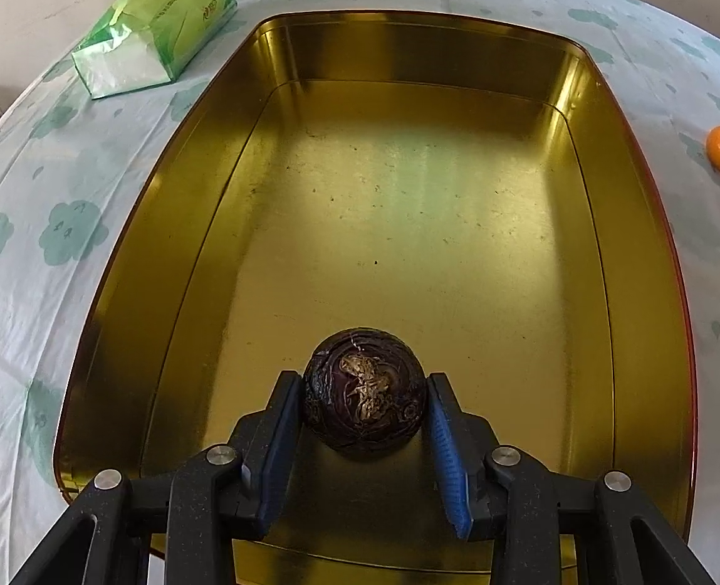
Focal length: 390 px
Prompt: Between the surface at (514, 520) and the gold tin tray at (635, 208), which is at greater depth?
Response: gold tin tray at (635, 208)

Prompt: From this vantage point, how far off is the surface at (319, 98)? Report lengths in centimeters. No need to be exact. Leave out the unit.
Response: 20

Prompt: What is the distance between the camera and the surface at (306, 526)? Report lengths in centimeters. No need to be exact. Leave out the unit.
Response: 11

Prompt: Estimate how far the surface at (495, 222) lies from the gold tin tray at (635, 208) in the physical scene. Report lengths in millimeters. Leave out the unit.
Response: 62

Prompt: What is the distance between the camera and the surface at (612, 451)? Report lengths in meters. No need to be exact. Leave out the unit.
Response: 0.11

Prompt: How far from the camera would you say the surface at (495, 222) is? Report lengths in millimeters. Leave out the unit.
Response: 158

